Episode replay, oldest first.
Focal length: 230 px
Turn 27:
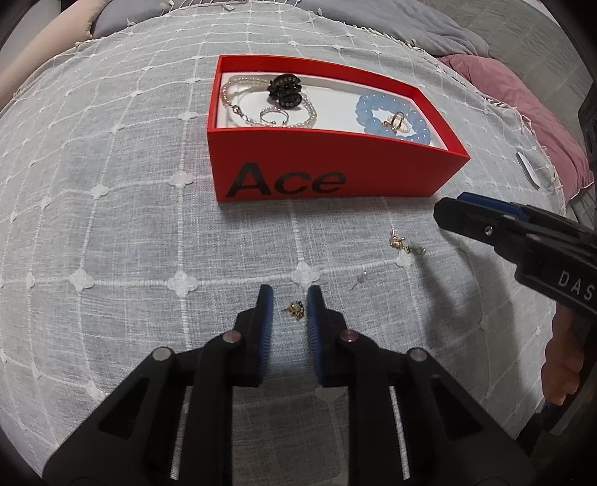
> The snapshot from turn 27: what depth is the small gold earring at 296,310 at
119 millimeters
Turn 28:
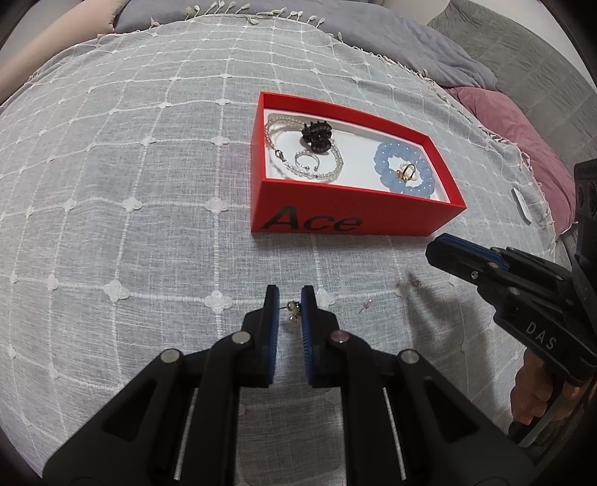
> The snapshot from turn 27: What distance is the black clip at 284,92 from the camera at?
128 millimeters
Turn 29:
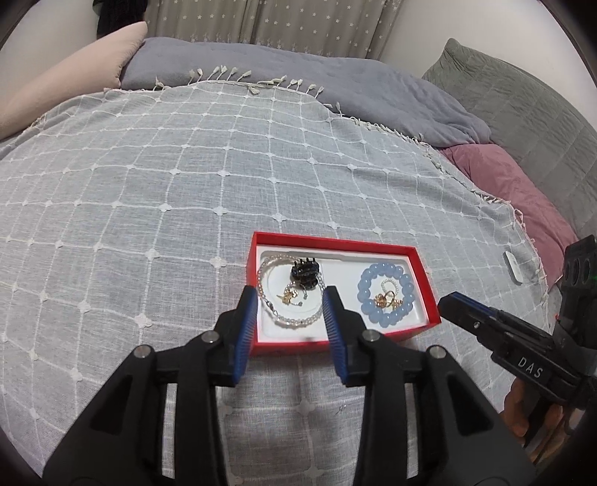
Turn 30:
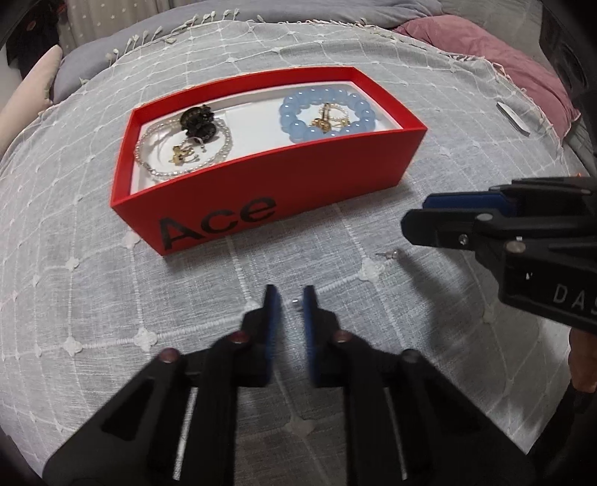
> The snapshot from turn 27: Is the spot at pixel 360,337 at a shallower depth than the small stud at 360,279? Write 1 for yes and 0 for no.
1
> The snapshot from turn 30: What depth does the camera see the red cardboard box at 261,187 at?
110 millimeters
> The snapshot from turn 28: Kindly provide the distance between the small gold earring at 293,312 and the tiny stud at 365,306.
55 millimeters
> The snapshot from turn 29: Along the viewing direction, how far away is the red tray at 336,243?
205 millimeters
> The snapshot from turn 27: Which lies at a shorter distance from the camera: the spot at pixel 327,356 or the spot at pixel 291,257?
the spot at pixel 327,356
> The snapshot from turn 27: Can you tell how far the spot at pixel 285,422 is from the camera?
92 millimeters
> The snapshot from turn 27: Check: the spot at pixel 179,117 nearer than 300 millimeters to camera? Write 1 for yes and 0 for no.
1
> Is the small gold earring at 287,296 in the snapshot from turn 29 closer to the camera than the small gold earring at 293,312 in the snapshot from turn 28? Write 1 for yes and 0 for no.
0
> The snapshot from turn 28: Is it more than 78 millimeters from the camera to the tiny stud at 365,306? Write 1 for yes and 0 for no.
1
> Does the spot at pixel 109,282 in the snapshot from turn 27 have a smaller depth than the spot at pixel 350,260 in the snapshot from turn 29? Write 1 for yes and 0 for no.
1
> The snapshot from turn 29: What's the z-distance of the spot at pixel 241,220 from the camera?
260 millimeters
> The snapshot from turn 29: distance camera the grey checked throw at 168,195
256 millimeters
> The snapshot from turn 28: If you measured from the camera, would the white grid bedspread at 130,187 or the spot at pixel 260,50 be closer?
the white grid bedspread at 130,187
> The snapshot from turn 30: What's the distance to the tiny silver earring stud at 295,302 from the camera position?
121 millimeters
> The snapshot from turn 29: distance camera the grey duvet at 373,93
760 millimeters
